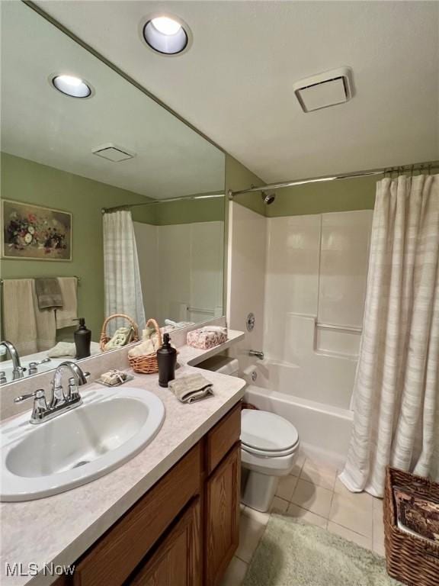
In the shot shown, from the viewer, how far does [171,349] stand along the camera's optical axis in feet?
3.65

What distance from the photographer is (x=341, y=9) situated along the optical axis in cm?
86

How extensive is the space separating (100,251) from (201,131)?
104 cm

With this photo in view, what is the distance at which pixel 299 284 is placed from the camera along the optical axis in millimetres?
2598

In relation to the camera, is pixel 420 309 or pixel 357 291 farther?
pixel 357 291

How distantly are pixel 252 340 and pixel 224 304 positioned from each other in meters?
0.67

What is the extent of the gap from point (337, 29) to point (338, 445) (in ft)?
7.60

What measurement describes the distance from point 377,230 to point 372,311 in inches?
20.3

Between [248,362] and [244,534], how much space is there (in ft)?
4.02

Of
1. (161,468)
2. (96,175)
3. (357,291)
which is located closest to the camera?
(161,468)

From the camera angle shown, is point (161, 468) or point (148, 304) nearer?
point (161, 468)

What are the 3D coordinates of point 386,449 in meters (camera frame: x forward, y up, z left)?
(1.62, -0.99, -1.06)

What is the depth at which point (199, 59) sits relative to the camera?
42.1 inches

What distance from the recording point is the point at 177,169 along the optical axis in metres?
1.68

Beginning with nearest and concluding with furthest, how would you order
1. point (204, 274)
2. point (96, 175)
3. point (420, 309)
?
point (96, 175) → point (420, 309) → point (204, 274)

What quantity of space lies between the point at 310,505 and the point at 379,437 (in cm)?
60

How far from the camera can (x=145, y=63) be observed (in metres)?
1.10

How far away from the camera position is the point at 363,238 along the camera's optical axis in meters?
2.32

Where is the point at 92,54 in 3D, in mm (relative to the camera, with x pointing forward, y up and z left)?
(1045, 971, 517)

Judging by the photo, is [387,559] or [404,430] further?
[404,430]

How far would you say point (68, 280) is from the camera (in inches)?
42.7

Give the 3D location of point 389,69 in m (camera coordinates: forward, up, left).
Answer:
(1.11, 0.96, -0.74)

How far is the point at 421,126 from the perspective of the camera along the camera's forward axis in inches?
60.7
